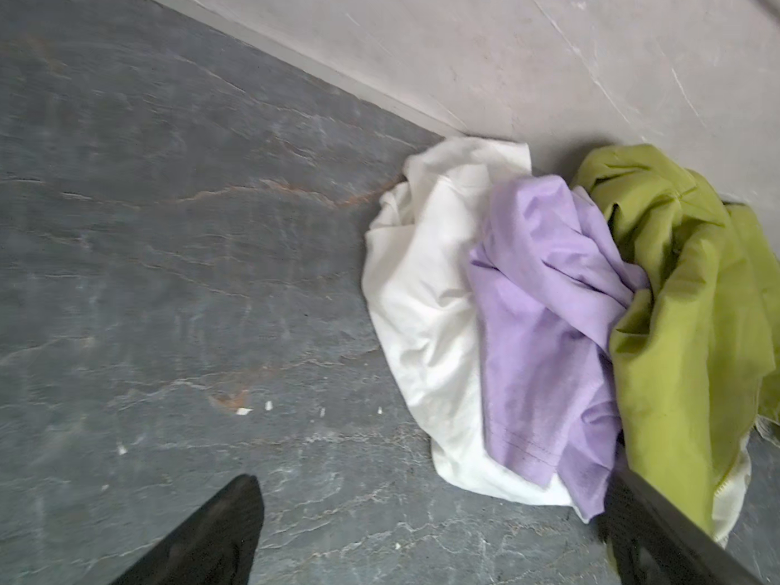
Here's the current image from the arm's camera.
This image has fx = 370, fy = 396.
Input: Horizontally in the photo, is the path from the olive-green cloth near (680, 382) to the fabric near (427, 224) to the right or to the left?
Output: left
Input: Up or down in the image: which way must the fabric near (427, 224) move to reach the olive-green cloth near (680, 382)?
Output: down
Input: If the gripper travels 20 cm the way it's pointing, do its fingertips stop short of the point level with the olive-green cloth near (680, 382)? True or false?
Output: false
